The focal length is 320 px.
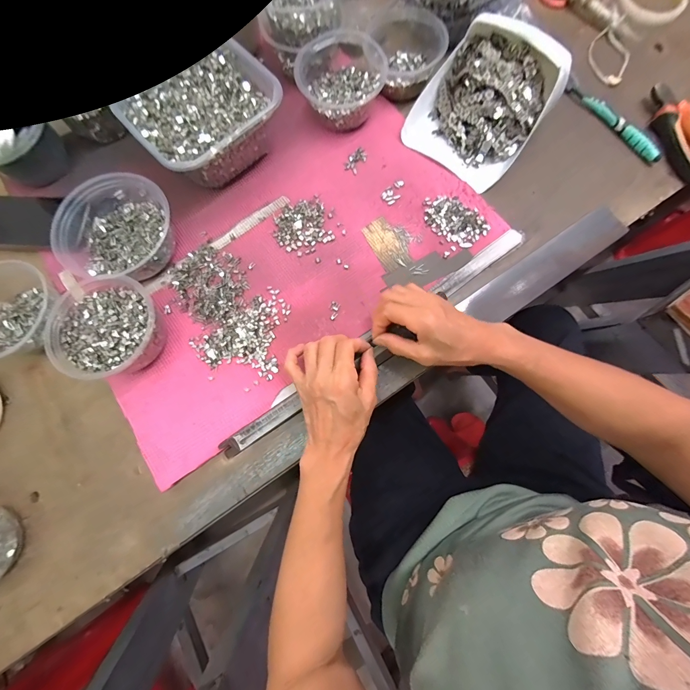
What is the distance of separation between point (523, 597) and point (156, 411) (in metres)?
0.395

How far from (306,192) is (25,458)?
0.476 metres

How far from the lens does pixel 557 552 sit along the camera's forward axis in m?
0.252

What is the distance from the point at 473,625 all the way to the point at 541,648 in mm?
42

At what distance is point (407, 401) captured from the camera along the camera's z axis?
0.621 meters

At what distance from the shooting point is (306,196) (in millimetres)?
433

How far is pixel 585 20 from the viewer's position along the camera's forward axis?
49.8 centimetres

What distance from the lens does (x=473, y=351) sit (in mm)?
312

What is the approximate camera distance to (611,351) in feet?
1.797

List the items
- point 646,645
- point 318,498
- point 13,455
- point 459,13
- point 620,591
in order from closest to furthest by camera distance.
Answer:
point 646,645 → point 620,591 → point 318,498 → point 13,455 → point 459,13

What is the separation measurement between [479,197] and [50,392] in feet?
1.973

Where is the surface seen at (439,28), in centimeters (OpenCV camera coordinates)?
(12.9, -43.0, 43.2)

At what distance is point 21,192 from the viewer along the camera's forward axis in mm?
454

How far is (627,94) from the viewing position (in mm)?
471

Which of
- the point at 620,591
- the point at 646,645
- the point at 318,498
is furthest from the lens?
the point at 318,498

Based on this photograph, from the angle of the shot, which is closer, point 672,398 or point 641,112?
point 672,398

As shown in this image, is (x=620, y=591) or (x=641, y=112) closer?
(x=620, y=591)

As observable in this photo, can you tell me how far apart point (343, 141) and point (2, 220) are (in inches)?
22.29

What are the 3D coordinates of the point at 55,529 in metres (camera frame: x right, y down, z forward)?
(-0.323, 0.206, 0.354)

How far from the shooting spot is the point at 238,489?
0.360m

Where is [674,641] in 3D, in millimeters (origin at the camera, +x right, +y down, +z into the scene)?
(183, 165, 177)

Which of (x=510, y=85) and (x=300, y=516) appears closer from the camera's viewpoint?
(x=300, y=516)

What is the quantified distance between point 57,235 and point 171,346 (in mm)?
173
